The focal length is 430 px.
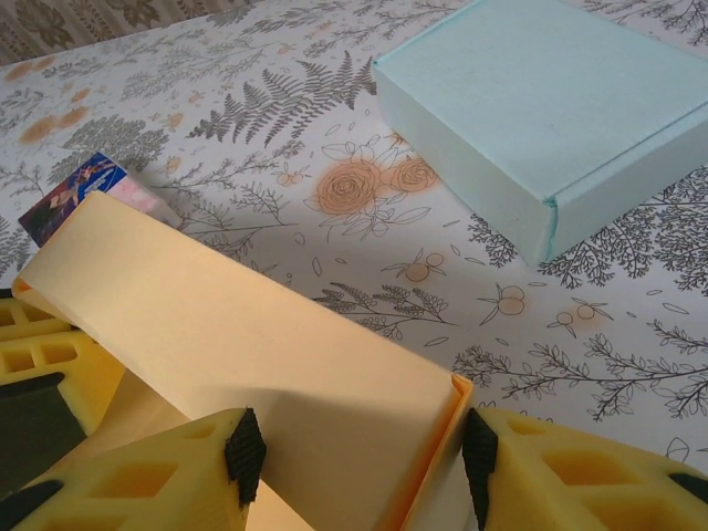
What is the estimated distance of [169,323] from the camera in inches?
4.57

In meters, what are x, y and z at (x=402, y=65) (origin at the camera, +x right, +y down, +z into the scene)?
(0.025, -0.113, 0.243)

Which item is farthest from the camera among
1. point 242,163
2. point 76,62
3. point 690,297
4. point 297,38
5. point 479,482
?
point 76,62

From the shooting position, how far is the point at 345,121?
0.978 feet

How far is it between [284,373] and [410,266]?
0.131 meters

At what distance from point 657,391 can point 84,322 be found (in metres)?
0.199

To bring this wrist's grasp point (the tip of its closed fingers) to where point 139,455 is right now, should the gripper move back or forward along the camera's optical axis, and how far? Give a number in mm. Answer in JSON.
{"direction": "back", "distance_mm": 23}

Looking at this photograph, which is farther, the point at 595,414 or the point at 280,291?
the point at 595,414

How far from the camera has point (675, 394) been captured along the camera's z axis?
15.8 centimetres

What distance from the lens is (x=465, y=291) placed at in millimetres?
205

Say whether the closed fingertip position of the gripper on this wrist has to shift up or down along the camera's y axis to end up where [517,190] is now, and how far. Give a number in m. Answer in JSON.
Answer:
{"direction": "up", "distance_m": 0.067}

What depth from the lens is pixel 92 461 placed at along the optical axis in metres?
0.068

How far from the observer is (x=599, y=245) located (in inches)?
7.79

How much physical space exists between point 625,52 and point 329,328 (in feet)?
0.653

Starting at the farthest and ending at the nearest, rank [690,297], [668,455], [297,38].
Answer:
1. [297,38]
2. [690,297]
3. [668,455]

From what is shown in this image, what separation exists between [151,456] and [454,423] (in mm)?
56

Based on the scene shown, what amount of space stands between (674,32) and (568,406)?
240 mm

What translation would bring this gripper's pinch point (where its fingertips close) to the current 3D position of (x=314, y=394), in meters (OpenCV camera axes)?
(-0.011, -0.007, 0.002)

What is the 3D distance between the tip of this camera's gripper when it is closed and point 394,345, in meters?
0.019

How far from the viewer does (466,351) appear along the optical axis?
0.189 meters

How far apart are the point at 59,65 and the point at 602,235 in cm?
60.2

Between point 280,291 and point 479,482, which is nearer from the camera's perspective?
point 479,482

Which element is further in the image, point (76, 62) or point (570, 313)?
point (76, 62)

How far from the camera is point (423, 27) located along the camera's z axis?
33.4 cm

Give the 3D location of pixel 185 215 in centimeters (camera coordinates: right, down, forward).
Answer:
(-11.7, -3.4, 29.2)

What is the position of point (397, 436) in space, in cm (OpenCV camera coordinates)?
(0.8, 3.4, 8.6)

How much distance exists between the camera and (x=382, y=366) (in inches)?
3.69
